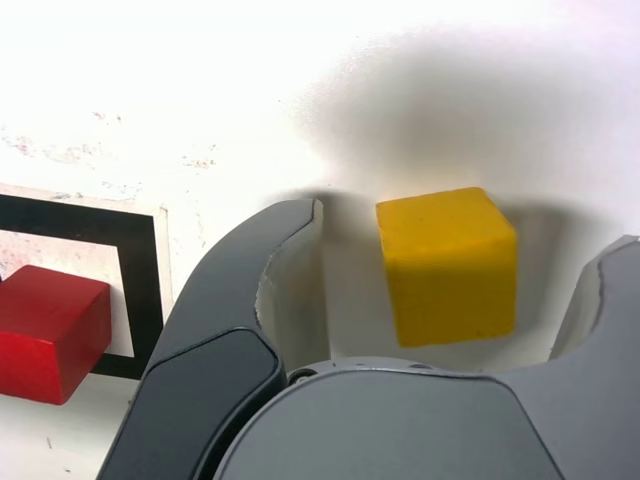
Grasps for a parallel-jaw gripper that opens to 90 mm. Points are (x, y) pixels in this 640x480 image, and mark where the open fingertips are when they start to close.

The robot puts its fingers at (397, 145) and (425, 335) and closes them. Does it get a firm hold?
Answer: Yes

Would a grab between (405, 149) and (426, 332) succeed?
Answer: Yes

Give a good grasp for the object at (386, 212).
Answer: [[354, 260], [521, 238]]

